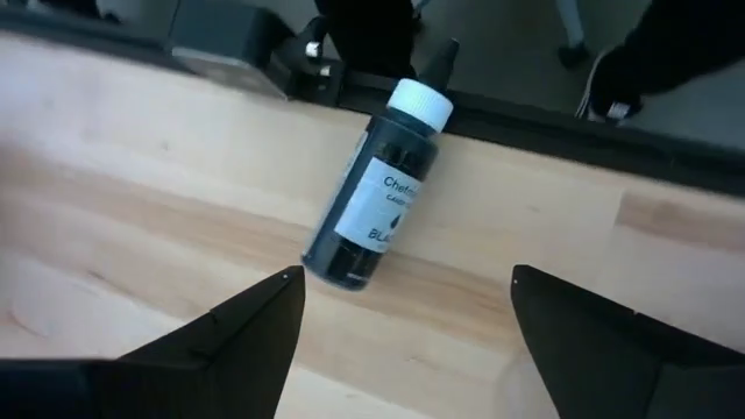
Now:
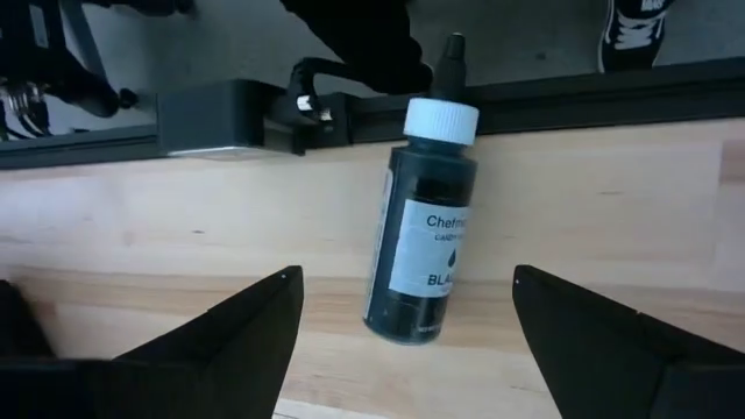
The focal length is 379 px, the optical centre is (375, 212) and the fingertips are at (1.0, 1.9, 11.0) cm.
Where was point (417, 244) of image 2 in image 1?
[370, 197]
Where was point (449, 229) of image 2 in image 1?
[401, 194]
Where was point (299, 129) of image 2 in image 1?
[297, 76]
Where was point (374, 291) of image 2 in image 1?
[320, 230]
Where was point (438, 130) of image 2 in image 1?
[417, 109]
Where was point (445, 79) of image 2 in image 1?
[432, 74]
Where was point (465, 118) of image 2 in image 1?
[441, 107]
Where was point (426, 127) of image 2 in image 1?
[408, 103]
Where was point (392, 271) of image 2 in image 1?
[342, 216]
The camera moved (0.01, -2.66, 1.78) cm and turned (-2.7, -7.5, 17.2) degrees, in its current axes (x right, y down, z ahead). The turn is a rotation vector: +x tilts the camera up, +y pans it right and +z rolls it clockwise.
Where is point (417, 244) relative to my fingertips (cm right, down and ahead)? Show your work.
In image 1: (370, 197)
Lens distortion: small
Corrected for the turn = (370, 197) rotated by (2.7, 7.5, -17.2) degrees = (412, 174)
Shift in y = 174 - 244 = -70 px
Pixels from centre = 174 - 212 = -38 px
Depth = (focal length × move down - pixels from centre × move ahead) / shift = (379 × (-2.66) - (-38) × 1.78) / (-70) = (-1008.14 - (-67.64)) / (-70) = -940.5 / (-70) = 13.4 cm
Right of the camera = (x - centre x) × depth / focal length = (417 - 375) × 13.4 / 379 = 1.5 cm
Down from the camera = (y - centre y) × depth / focal length = (244 - 212) × 13.4 / 379 = 1.1 cm
From the fingertips = (right, down, depth) - fingertips = (1.5, 1.1, 13.4) - (1.0, 1.9, 11.0) = (0.5, -0.8, 2.4) cm
Between the fingers? no
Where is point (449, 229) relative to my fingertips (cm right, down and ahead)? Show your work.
In image 1: (401, 194)
Lens distortion: small
Corrected for the turn = (401, 194) rotated by (2.7, 7.5, -17.2) degrees = (442, 161)
Shift in y = 161 - 229 = -68 px
Pixels from centre = 161 - 212 = -51 px
Depth = (focal length × move down - pixels from centre × move ahead) / shift = (379 × (-2.66) - (-51) × 1.78) / (-68) = (-1008.14 - (-90.78)) / (-68) = -917.36 / (-68) = 13.5 cm
Right of the camera = (x - centre x) × depth / focal length = (449 - 375) × 13.5 / 379 = 2.6 cm
Down from the camera = (y - centre y) × depth / focal length = (229 - 212) × 13.5 / 379 = 0.6 cm
From the fingertips = (right, down, depth) - fingertips = (2.6, 0.6, 13.5) - (1.0, 1.9, 11.0) = (1.6, -1.3, 2.5) cm
Between the fingers? no
